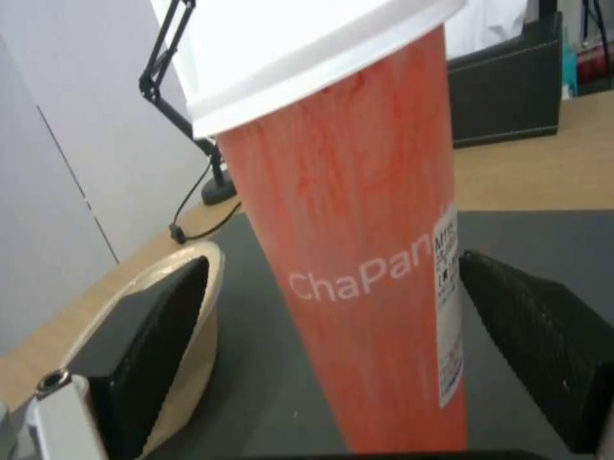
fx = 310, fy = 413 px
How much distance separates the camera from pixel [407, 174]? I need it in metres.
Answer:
Somewhere near 0.087 m.
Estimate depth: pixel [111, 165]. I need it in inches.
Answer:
About 40.4 in.
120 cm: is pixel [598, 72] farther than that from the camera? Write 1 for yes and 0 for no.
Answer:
0
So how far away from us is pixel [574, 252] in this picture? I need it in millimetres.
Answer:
Maybe 251 mm.
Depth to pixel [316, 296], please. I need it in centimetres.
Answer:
Approximately 10.2 cm.
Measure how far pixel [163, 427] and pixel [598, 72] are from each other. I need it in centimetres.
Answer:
Around 115.4 cm.
